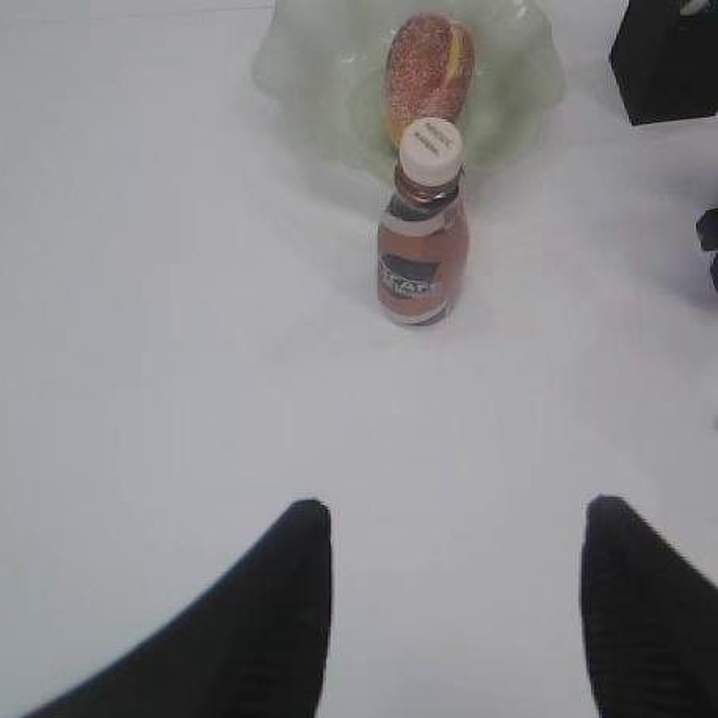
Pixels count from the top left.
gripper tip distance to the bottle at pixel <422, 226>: 32.4 centimeters.
